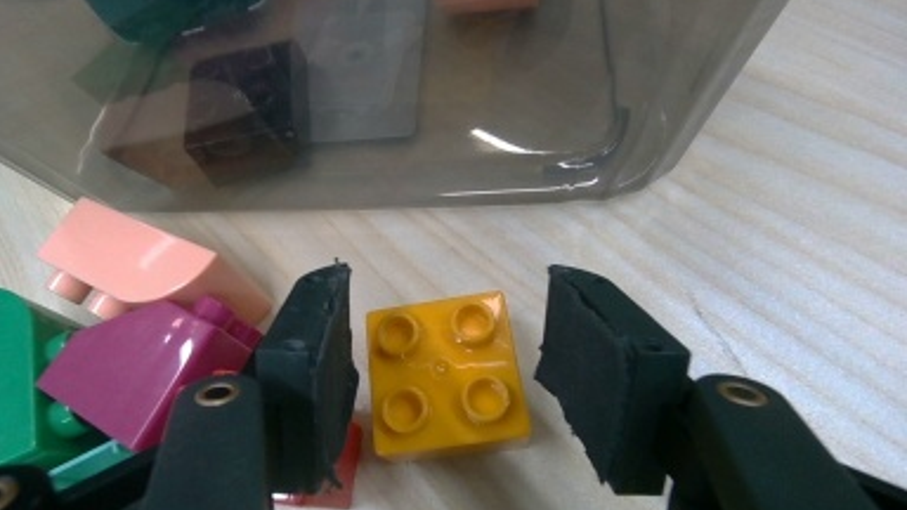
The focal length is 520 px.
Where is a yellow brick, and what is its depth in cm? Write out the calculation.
Location: (447, 374)
Endpoints: (430, 303), (454, 452)
Size in pixels = √((454 - 430)² + (452 - 303)²) = 151 px
True size ≈ 2.7 cm
Depth = focal length · true size / size in pixels = 520 · 2.7 / 151 = 9.3 cm
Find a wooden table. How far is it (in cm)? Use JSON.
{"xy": [804, 225], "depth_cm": 12.7}
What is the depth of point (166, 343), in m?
0.109
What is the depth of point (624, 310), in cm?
7.7
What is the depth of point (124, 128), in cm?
12.9
